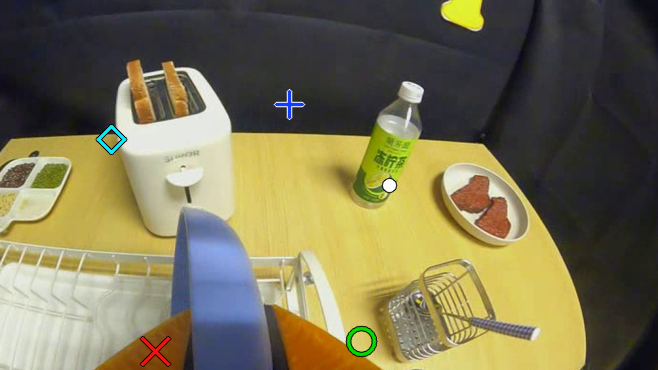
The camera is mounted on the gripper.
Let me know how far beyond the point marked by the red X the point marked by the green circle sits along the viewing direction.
24.3 cm
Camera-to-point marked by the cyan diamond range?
47.9 cm
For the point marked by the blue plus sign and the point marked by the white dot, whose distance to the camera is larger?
the point marked by the blue plus sign
